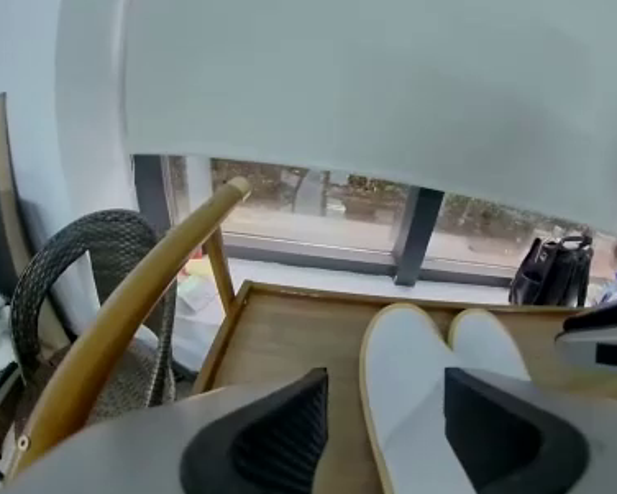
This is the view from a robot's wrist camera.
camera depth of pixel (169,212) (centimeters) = 96.9
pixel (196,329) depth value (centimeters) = 67.0
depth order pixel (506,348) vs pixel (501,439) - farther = pixel (506,348)
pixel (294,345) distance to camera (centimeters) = 28.6
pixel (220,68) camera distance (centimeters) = 53.9
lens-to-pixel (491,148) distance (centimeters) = 49.5
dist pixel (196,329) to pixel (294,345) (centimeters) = 49.4
